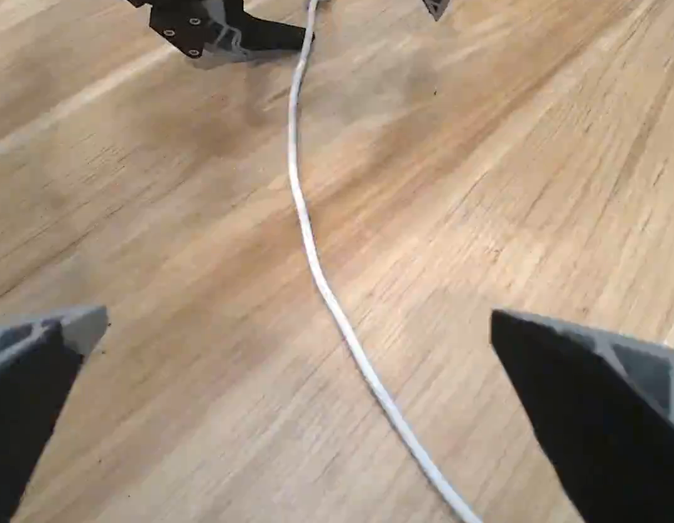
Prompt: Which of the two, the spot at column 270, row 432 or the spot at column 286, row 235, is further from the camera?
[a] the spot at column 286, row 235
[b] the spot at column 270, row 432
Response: a

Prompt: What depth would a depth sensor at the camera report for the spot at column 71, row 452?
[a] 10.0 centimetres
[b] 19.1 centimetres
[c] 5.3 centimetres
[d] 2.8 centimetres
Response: b

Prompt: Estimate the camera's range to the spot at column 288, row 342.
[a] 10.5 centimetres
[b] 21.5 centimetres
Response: b

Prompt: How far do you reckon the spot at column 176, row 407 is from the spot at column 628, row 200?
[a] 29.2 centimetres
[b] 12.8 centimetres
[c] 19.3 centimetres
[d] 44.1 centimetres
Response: c

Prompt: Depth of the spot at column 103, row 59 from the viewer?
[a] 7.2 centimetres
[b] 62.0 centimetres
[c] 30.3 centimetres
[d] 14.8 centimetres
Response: c

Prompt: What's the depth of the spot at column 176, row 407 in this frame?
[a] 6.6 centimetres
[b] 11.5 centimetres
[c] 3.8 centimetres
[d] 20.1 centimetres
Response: d

